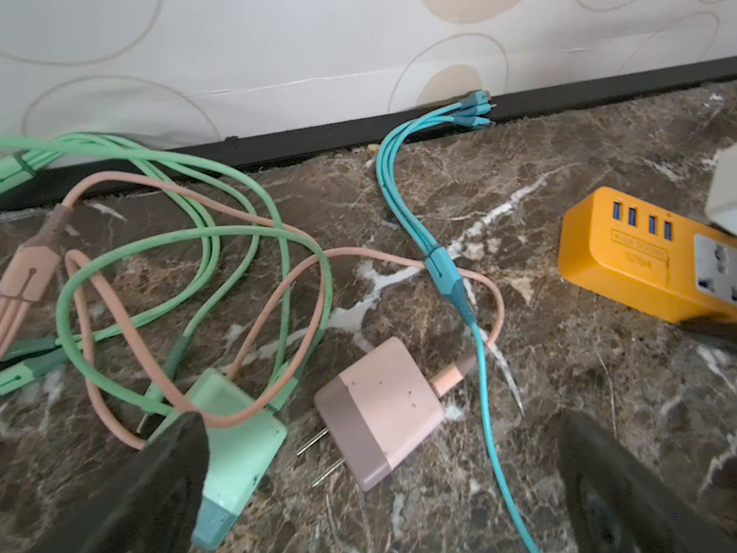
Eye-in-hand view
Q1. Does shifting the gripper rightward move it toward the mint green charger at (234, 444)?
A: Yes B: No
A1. B

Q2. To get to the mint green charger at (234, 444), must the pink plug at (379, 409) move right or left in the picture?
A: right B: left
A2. B

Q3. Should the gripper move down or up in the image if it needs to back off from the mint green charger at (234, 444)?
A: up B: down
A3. A

